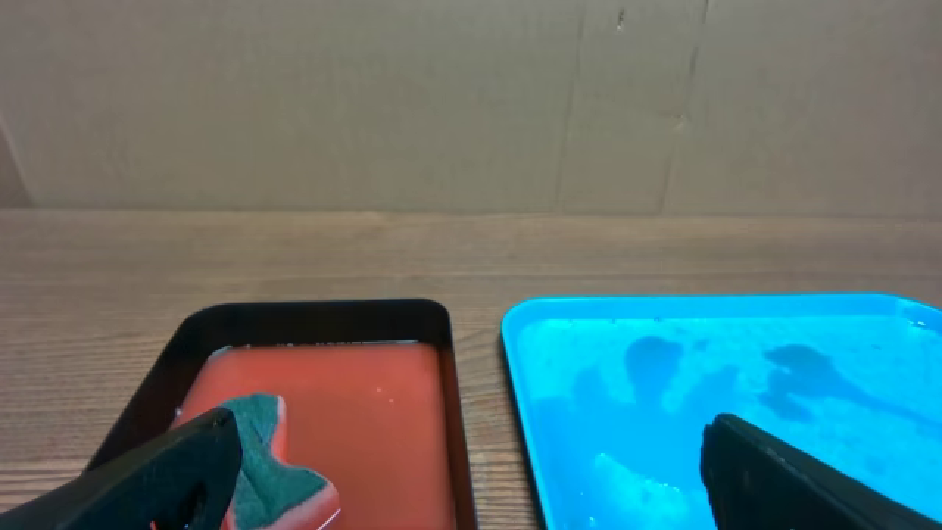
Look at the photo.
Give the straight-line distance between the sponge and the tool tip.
roughly 0.180 m
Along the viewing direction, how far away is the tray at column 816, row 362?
roughly 0.380 m
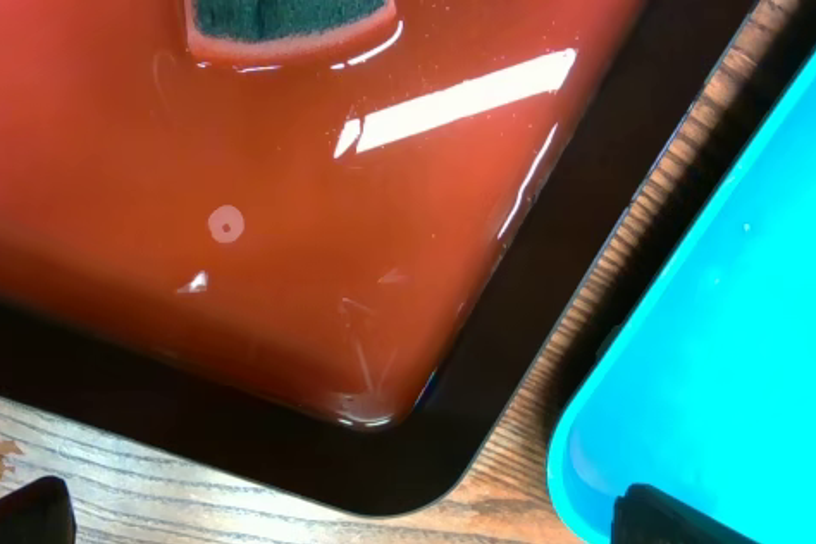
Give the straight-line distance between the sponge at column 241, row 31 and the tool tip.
roughly 0.123 m
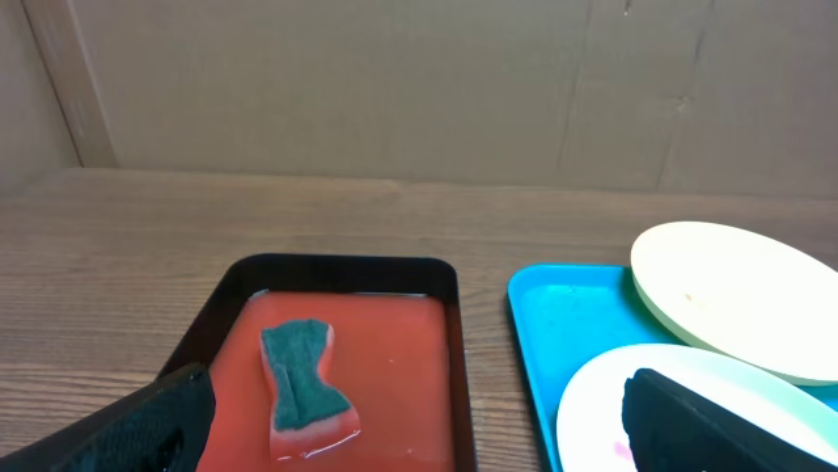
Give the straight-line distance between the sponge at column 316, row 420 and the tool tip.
roughly 0.172 m
